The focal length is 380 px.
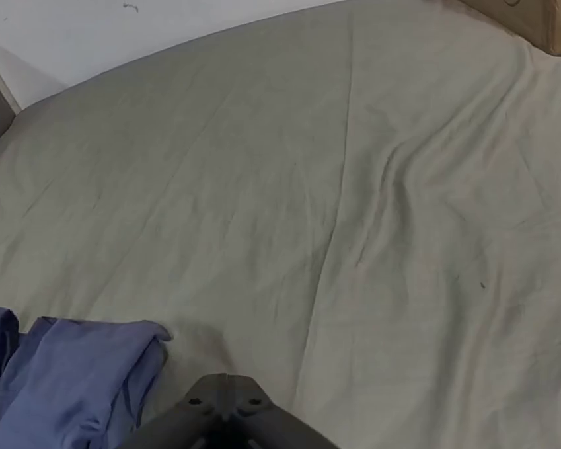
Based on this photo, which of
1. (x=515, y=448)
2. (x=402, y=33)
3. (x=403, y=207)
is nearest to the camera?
(x=515, y=448)

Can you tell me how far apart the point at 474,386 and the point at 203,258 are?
26.4cm

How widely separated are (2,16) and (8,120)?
1.240 feet

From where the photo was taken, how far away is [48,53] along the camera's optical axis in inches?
40.57

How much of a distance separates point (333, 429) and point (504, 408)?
11.7 cm

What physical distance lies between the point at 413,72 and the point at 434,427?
0.51 metres

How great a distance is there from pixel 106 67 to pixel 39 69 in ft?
0.87

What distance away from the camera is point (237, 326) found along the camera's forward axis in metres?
0.30

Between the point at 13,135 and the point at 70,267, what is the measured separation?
0.80m

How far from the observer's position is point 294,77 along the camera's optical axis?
2.046ft

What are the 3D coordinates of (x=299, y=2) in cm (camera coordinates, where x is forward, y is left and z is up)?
(100.3, -7.7, 65.6)

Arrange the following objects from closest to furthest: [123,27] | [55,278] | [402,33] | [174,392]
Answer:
[174,392], [55,278], [402,33], [123,27]

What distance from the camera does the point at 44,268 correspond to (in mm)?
406

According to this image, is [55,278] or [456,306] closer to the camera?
[456,306]

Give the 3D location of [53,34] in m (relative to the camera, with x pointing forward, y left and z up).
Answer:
(0.989, 0.734, 0.642)

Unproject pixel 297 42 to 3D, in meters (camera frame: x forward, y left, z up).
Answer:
(0.758, -0.047, 0.392)

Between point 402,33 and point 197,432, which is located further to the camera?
point 402,33

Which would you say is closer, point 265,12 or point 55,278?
point 55,278

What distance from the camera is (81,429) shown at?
20.5cm

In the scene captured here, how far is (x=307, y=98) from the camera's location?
553 millimetres

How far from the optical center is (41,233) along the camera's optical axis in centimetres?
46.6

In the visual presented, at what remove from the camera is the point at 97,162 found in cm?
57.7

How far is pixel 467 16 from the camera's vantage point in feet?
2.33
